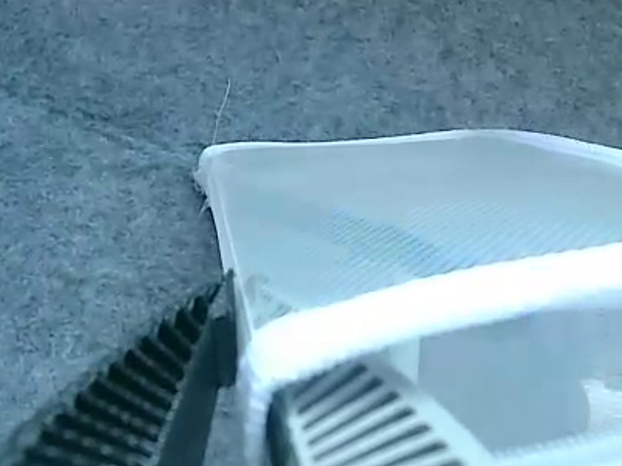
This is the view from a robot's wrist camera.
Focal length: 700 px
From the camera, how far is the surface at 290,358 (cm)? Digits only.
10.2
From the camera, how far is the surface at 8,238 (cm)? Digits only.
27.9
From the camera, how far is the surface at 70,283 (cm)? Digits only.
27.8
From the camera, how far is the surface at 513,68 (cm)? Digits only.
32.0
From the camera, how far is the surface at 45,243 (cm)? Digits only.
28.0
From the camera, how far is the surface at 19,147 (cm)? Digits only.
28.8
